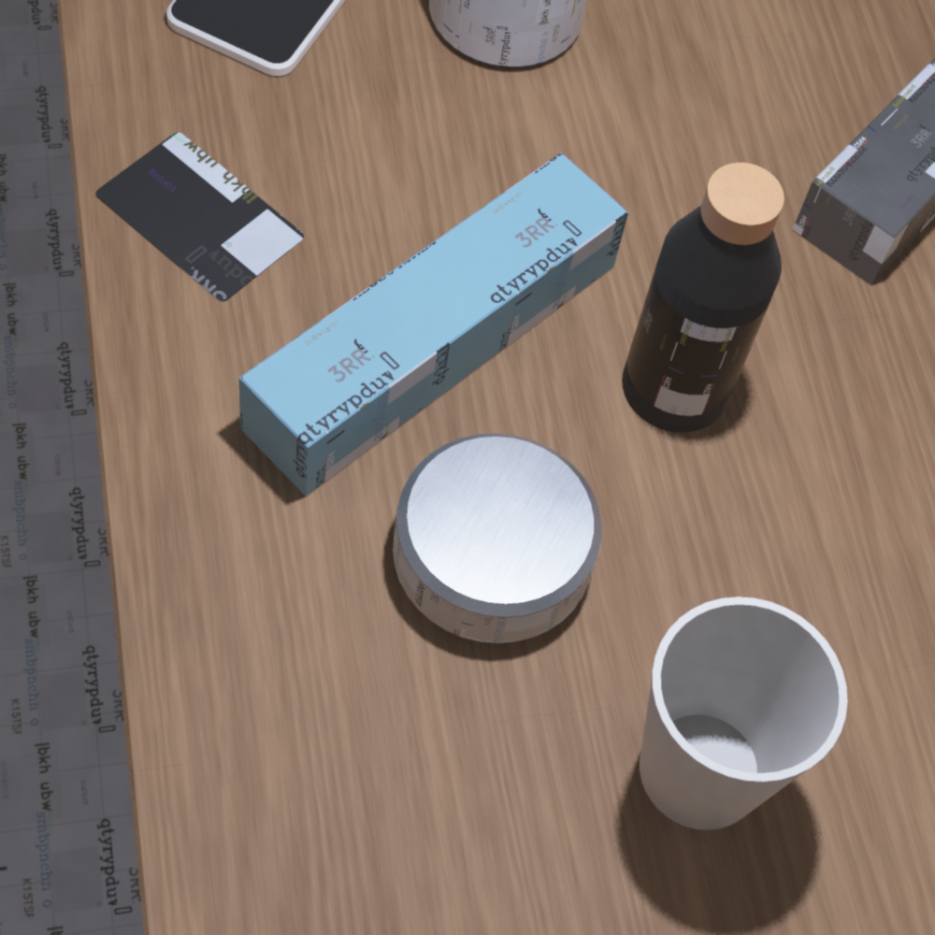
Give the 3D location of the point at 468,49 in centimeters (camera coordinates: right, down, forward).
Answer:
(0.1, -20.6, 90.8)

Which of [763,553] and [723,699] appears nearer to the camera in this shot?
[723,699]

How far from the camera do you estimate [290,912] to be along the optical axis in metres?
0.704

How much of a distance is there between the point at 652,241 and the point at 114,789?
826mm

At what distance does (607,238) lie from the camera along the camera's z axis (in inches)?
32.76

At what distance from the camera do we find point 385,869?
0.715 metres

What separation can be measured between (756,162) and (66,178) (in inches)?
41.53

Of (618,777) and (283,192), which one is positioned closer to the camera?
(618,777)

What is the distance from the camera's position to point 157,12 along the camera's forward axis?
91.5cm

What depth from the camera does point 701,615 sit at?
68.5 cm

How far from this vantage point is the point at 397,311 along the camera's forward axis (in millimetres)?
790

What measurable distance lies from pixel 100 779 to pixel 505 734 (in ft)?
2.762

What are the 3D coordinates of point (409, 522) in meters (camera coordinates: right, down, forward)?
(-0.024, 0.022, 0.750)

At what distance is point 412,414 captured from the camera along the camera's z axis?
2.667 ft

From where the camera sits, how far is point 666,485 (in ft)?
2.659

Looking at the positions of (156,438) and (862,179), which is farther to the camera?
(862,179)

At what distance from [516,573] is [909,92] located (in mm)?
326
